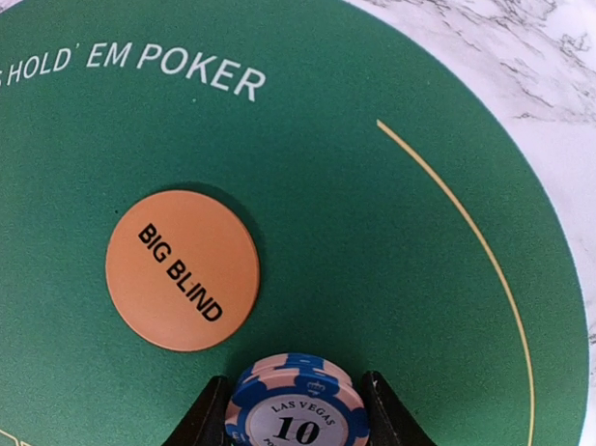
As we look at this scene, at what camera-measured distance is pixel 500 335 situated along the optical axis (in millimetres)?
98

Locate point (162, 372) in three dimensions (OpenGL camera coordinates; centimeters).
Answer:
(-4.4, -4.8, -9.4)

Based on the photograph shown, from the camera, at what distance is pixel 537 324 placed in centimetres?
9.9

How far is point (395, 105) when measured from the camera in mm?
101

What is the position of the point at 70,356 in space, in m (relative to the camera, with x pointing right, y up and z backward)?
(-0.081, -0.048, -0.093)

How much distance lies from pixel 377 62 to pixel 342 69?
13 mm

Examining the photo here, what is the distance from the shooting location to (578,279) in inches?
3.98

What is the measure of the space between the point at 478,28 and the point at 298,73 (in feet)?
0.26

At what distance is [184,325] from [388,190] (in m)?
0.07

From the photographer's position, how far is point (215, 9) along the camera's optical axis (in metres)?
0.10

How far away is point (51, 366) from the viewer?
0.304ft

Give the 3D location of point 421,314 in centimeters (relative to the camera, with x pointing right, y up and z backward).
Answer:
(3.9, -2.9, -9.7)

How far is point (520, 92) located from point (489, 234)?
0.200 ft

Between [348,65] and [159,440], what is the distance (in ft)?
0.47

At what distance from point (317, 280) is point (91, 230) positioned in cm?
7.6

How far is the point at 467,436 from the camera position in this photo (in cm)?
9.6

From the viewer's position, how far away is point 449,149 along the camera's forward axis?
3.97 inches

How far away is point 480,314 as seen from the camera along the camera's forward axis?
9.8 centimetres
